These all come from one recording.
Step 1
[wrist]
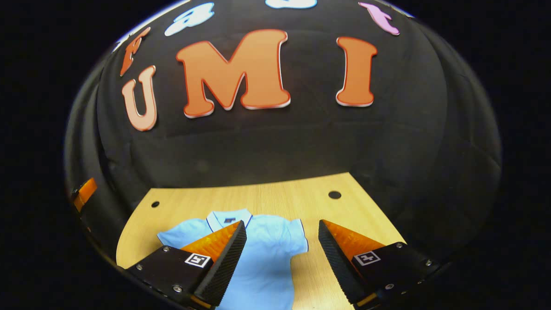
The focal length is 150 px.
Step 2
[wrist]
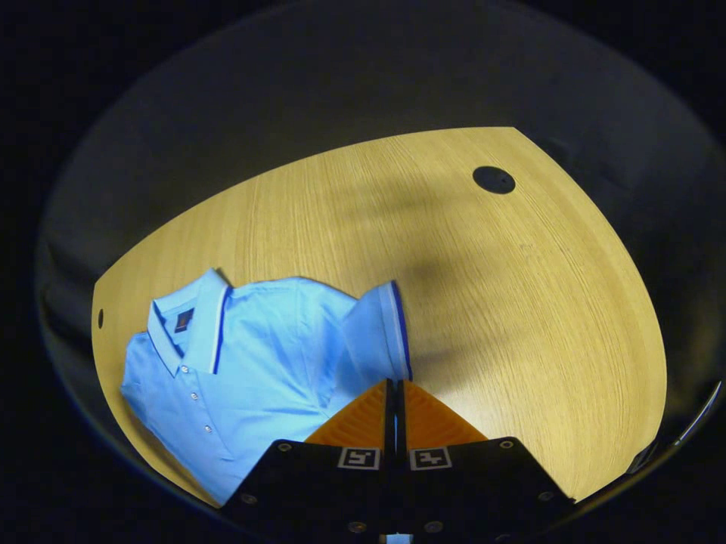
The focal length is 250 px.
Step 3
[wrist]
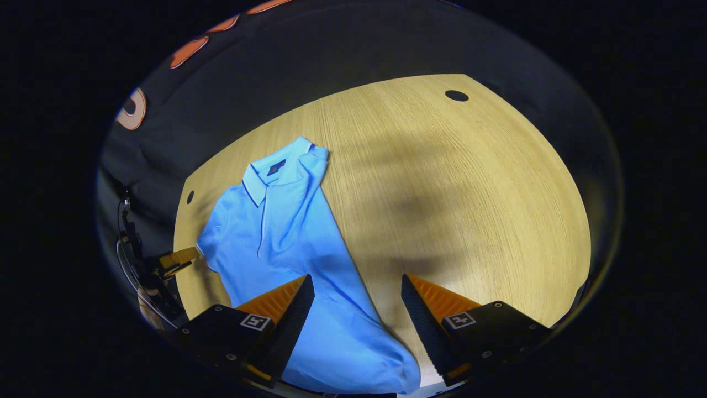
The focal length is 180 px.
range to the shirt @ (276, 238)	9.5 inches.
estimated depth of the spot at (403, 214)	8.4 inches.
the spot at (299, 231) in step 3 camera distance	9.4 inches.
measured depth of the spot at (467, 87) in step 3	10.8 inches.
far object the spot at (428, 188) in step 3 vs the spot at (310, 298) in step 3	The spot at (428, 188) in step 3.
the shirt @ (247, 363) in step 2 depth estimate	7.8 inches.
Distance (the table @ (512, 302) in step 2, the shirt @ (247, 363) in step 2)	9.8 inches.
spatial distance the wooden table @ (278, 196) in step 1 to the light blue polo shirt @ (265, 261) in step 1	11.9 inches.
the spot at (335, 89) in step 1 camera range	15.8 inches.
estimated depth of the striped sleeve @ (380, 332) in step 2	6.7 inches.
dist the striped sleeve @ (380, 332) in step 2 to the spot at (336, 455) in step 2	4.5 inches.
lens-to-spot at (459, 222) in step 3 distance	7.4 inches.
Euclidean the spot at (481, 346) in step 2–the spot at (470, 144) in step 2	11.8 inches.
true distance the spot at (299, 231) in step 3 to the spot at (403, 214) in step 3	5.6 inches.
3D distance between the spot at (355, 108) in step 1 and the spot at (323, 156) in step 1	9.6 inches.
